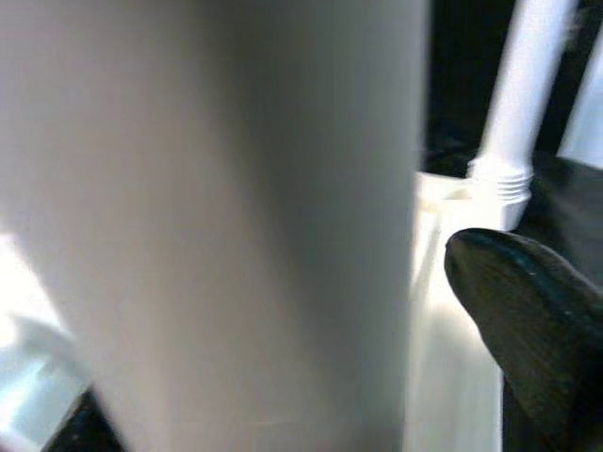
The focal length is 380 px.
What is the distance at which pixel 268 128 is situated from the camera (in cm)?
8.5

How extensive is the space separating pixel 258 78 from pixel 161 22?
27 millimetres

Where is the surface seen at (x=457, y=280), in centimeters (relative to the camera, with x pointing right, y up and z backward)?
(3.8, -1.4, -9.2)

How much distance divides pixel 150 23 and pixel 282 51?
0.098 ft

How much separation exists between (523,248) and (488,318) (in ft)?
0.053

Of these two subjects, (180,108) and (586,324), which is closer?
(586,324)

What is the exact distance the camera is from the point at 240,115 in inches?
3.19

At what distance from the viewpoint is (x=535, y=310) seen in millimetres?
67

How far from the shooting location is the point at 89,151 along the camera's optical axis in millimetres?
124

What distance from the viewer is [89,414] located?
0.210 feet

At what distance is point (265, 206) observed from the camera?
0.100 m

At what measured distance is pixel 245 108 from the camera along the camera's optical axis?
0.264 ft

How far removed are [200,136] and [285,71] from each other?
27mm

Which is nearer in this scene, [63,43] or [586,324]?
[586,324]

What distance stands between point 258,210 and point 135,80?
1.67 inches

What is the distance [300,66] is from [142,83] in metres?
0.037

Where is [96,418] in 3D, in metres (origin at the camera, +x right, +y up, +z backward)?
(-0.035, -0.034, -0.065)

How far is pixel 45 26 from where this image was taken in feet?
0.295

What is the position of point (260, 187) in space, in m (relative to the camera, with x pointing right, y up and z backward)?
(-0.010, 0.009, -0.097)

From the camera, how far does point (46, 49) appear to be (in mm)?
91
